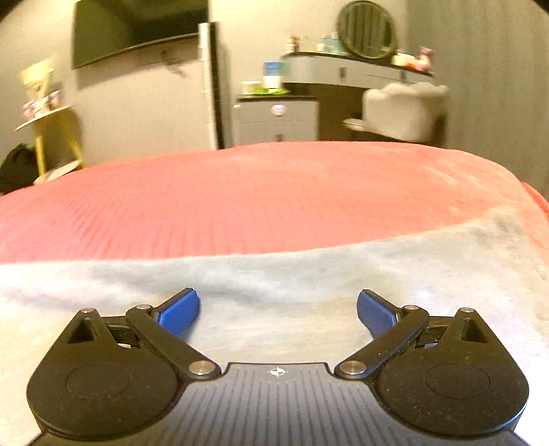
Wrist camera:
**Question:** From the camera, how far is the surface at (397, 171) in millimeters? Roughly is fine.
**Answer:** 316 millimetres.

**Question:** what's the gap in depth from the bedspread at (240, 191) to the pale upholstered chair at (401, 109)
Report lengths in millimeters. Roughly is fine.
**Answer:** 832 millimetres.

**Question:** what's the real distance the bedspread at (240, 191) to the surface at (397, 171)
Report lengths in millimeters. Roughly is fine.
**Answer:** 214 millimetres.

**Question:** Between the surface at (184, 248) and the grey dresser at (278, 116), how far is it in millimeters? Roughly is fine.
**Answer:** 1274 millimetres.

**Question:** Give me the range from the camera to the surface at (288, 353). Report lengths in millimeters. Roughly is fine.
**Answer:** 101 millimetres.

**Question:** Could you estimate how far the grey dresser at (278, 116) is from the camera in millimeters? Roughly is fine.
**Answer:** 1276 millimetres.

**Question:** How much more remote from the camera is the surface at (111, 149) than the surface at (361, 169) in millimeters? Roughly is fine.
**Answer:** 1297 millimetres.

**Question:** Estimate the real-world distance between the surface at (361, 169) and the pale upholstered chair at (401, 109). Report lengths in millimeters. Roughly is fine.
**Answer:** 1087 millimetres.

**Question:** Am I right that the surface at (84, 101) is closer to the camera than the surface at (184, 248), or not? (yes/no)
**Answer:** No.

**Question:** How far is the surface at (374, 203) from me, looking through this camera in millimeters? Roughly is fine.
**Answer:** 239 millimetres.

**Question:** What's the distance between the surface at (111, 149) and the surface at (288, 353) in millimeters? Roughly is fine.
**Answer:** 2119 millimetres.

